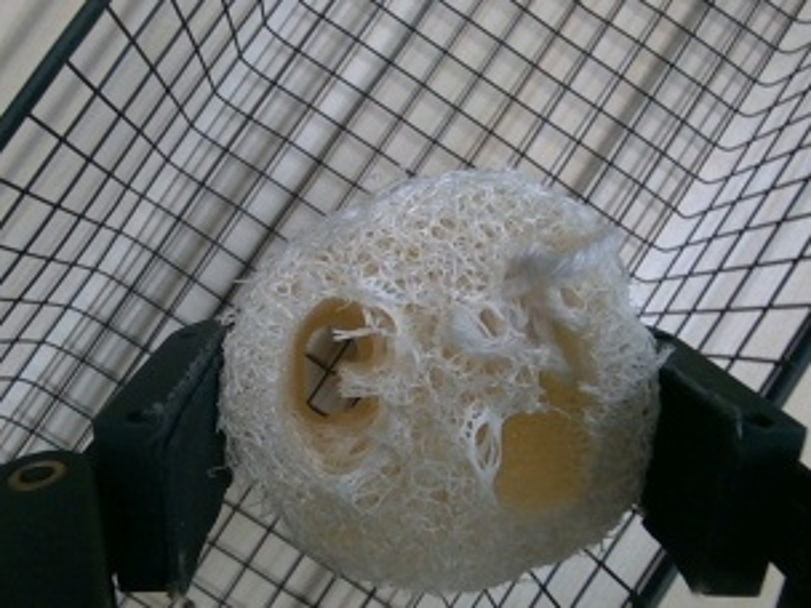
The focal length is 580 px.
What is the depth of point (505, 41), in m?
0.186
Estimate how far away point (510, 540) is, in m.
0.072
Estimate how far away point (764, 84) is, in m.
0.190
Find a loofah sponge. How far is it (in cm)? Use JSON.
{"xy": [441, 404], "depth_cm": 6.7}
